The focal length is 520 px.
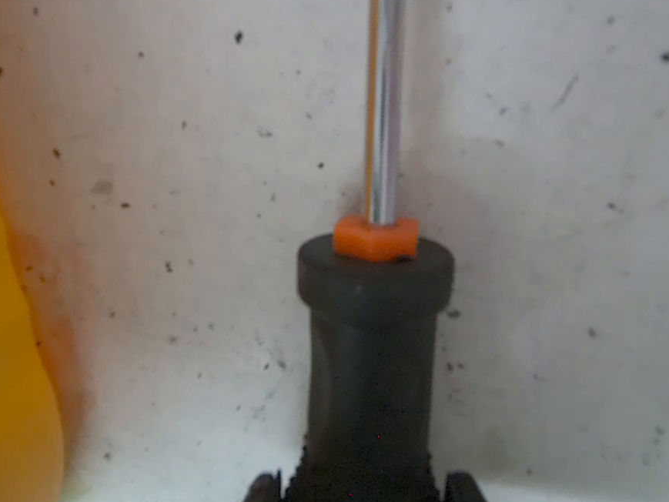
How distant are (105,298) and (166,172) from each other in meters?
0.030

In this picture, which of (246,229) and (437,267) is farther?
(246,229)

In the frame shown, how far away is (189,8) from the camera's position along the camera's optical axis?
8.9cm

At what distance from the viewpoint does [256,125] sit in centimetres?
9.3

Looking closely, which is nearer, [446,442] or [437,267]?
[437,267]

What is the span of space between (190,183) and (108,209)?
0.060ft

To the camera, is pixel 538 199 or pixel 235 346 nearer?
pixel 538 199

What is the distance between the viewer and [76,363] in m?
0.117

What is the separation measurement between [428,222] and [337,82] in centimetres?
2.8

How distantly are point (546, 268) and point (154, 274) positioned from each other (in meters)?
0.075

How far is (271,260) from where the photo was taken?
0.331ft

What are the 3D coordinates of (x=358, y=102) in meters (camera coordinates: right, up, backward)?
(0.004, 0.024, -0.088)

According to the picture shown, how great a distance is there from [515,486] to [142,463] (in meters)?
0.081

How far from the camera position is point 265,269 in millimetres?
102

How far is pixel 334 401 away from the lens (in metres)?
0.083

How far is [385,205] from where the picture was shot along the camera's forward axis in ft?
0.271

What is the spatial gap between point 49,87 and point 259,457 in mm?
81

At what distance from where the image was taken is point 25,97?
0.099 m

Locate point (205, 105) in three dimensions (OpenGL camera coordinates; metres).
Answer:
(-0.023, 0.025, -0.094)

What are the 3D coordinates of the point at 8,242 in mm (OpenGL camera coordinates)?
(-66, 2, -110)

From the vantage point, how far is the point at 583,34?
0.258 ft
